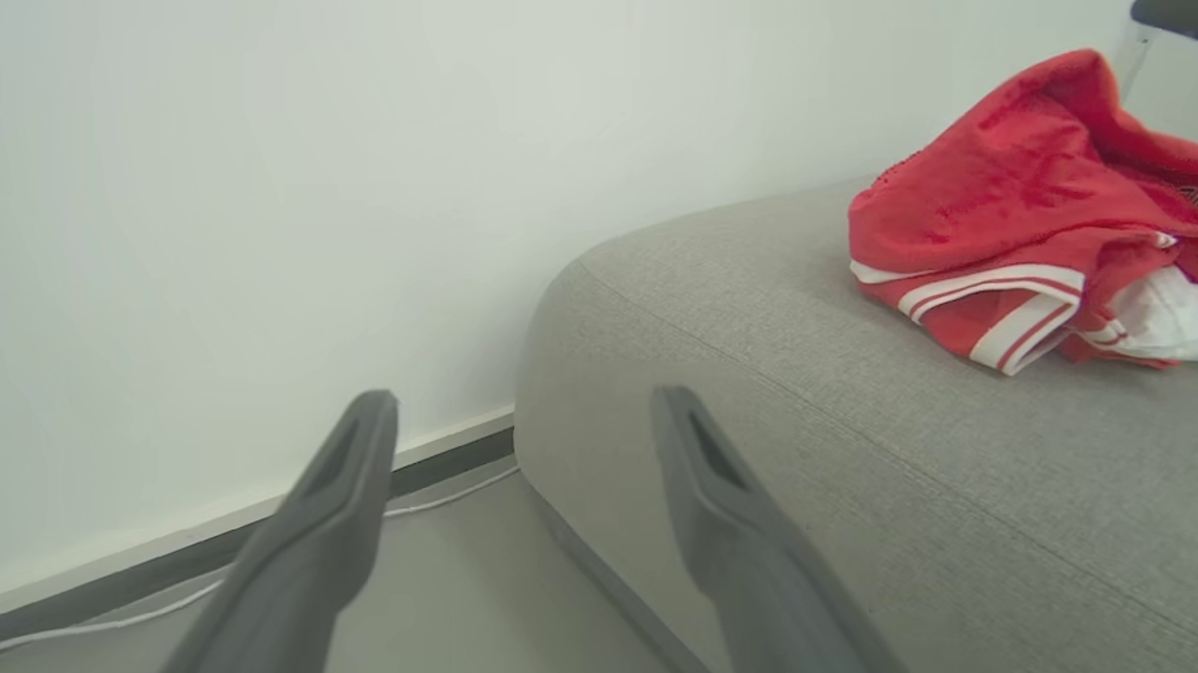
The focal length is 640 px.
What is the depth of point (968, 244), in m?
0.367
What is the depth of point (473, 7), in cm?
53.9
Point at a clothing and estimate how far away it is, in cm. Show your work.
Pixel: (1059, 201)
Edges: (1000, 372), (1167, 136)
Size in the image = sqrt((1167 - 1000)^2 + (372 - 136)^2) = 289 px
Actual size ≈ 15.4 cm
Depth = focal length * actual size / size in the image = 640 * 15.4 / 289 = 34.1 cm
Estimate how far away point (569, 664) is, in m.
0.595
